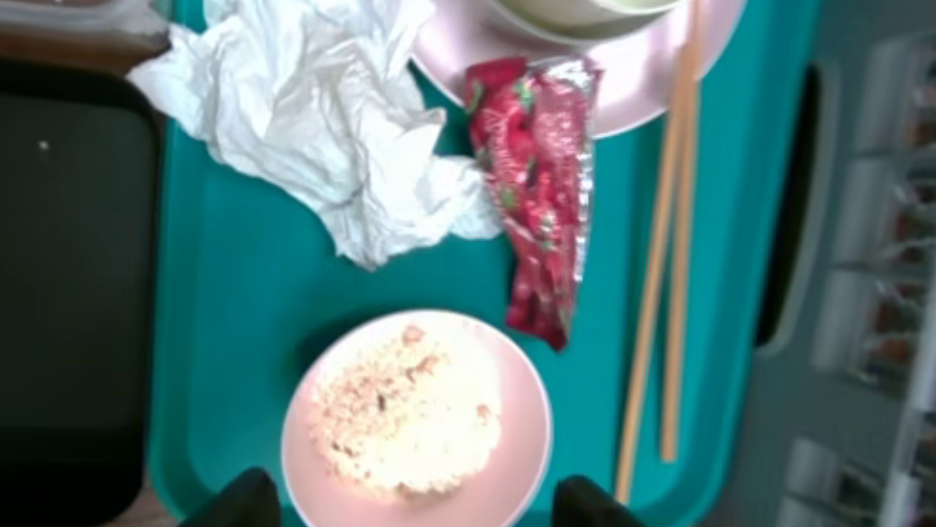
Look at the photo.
An arrow in the image starts at the red wrapper and ends at the crumpled white tissue. Ignoring vertical movement, which way does it point, right or left? Answer: Left.
If the photo were rotated 180 degrees, which side of the red wrapper would the crumpled white tissue be on, left or right? Answer: Right.
Scanning this photo from top to bottom, which of the crumpled white tissue or the red wrapper do you reach last? Answer: The red wrapper.
Turn the image upside down: which of the crumpled white tissue or the red wrapper would now appear higher? Answer: The red wrapper.
